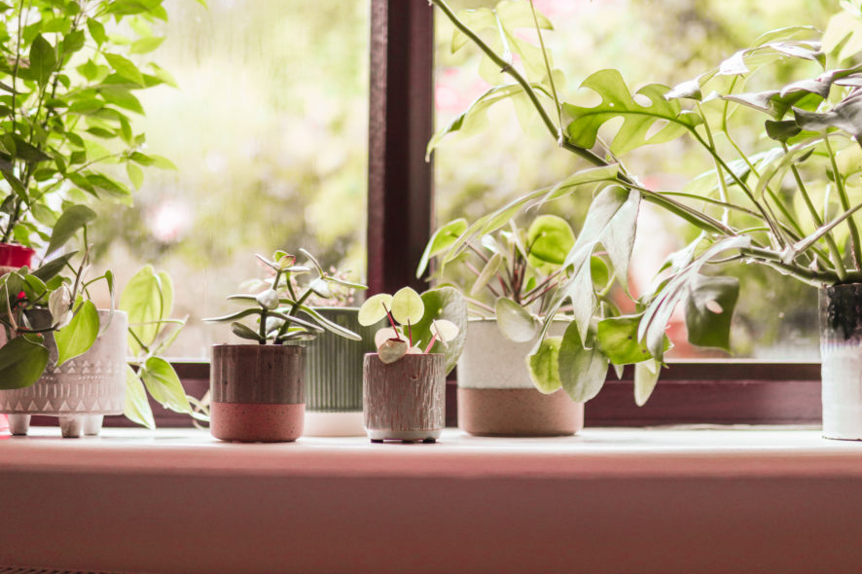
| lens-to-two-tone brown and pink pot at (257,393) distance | 1020 millimeters |
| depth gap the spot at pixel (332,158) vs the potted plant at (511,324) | 288 millimeters |
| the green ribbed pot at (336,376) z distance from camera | 1154 millimeters |
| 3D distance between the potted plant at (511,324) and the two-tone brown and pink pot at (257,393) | 212 millimeters |
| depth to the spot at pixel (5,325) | 1023 millimeters |
